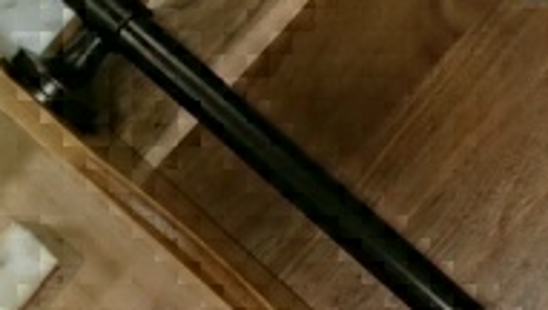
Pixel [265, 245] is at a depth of 17.9 inches.
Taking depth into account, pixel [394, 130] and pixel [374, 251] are 3.6 inches apart.
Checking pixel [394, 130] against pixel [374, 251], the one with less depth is pixel [374, 251].
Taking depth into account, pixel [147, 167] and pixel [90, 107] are 2.9 inches apart.
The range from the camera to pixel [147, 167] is 18.6 inches.
